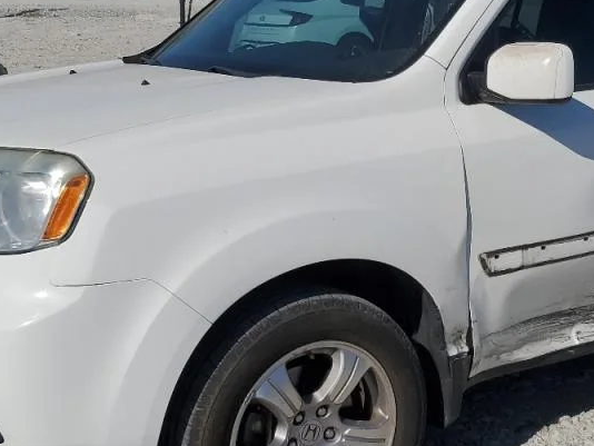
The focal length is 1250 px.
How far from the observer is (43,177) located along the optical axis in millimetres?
3221

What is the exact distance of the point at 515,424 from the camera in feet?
15.3

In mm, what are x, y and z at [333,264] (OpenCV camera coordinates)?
(104, 117, 3541)

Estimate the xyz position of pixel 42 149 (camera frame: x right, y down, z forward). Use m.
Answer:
(-0.64, -0.19, 3.27)

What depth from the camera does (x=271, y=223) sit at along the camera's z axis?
11.0ft

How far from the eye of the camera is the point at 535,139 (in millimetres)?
3824

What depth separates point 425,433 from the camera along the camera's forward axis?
426cm

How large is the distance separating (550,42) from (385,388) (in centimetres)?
116

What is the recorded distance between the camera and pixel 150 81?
163 inches

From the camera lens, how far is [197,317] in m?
3.24

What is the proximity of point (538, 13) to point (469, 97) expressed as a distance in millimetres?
506

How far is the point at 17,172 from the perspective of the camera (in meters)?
3.26

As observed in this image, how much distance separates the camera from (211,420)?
3301 mm

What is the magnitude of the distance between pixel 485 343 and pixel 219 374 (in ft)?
3.22

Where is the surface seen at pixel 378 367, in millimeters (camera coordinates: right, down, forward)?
(237, 419, 3605)

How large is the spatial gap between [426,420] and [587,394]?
4.14ft

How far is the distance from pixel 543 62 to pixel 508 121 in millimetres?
295
